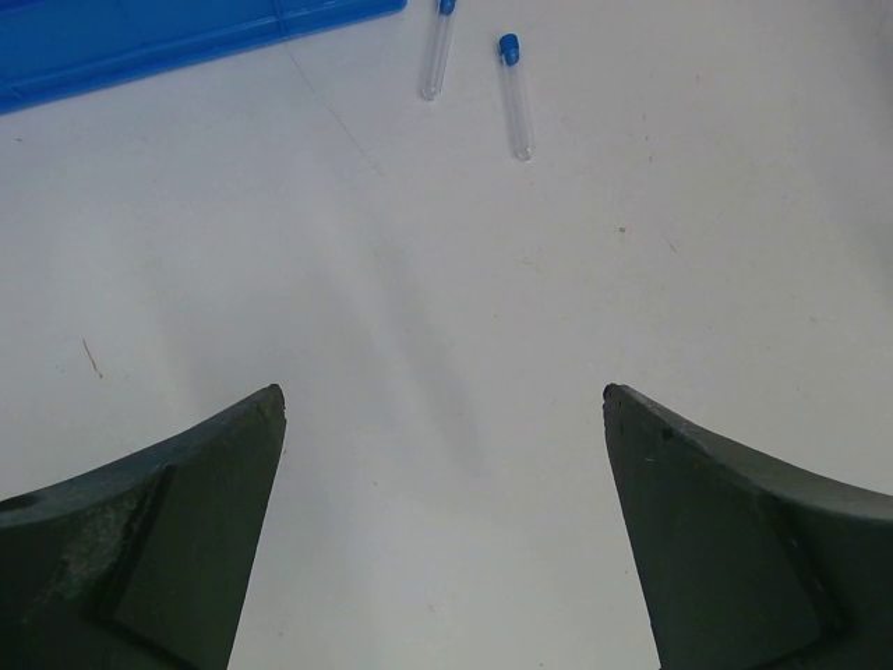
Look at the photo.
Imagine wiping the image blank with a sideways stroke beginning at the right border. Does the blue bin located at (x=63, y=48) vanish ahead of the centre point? no
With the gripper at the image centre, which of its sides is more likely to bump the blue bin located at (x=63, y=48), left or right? left
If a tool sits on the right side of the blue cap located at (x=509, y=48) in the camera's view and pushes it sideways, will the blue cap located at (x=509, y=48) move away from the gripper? no
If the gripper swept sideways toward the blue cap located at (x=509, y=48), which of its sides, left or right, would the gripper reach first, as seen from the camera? left
